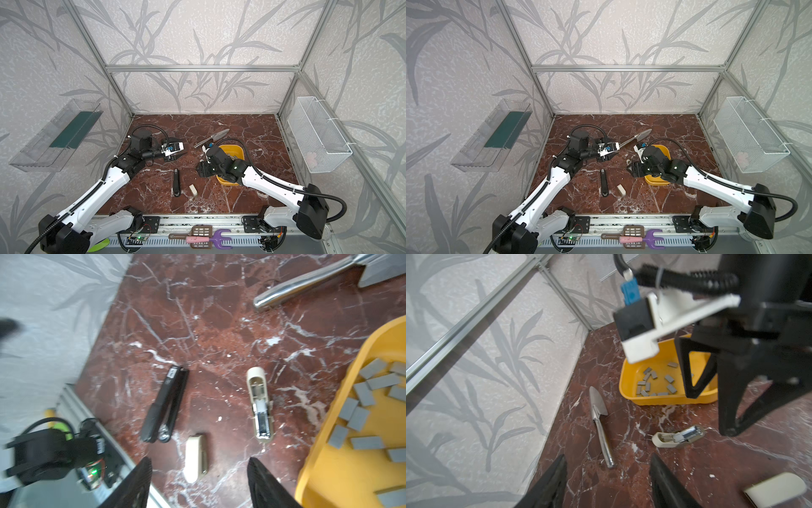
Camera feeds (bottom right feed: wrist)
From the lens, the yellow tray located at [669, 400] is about 32.3 centimeters away.
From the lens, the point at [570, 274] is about 68.0 centimeters away.
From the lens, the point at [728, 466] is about 25.1 centimeters away.
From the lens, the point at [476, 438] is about 42.5 centimeters away.
